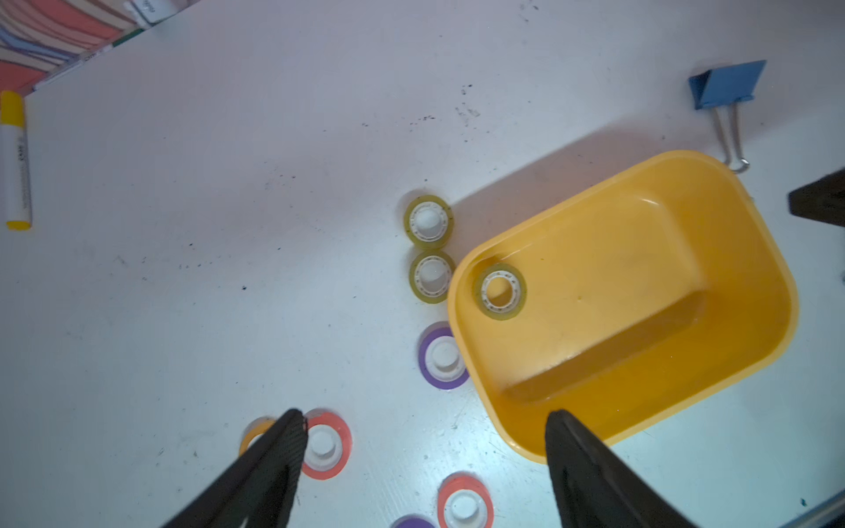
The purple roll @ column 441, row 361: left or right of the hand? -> right
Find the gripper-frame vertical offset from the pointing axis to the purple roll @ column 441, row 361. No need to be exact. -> Shift 12cm down.
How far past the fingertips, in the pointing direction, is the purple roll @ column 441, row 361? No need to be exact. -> Roughly 15cm ahead of the tips.
